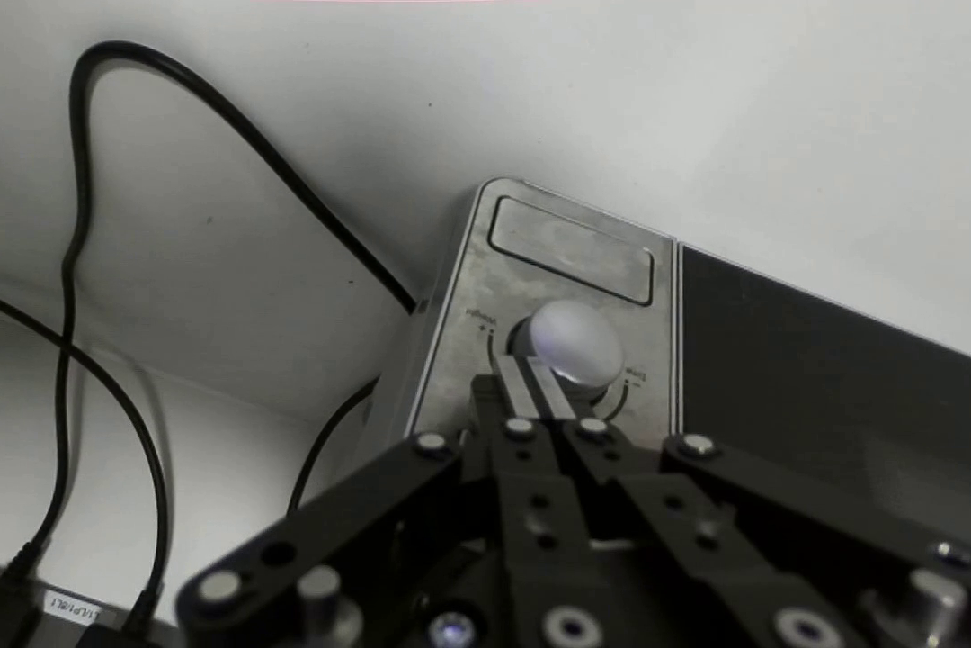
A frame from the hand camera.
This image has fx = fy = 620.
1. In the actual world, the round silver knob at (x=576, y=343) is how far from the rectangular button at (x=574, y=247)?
5.1 cm.
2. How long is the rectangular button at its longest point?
6.1 cm.
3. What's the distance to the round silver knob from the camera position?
17.9 cm.
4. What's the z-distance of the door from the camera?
21.8 cm.
